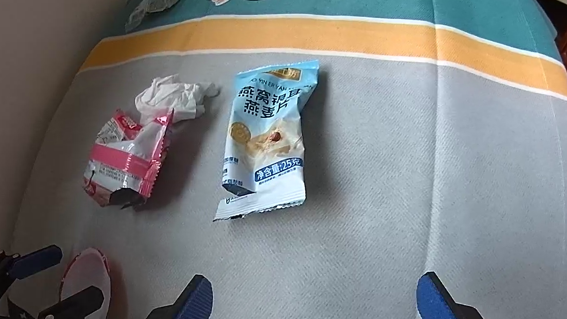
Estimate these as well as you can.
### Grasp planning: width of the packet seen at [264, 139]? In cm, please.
4.9 cm

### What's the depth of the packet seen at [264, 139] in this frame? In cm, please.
18.4 cm

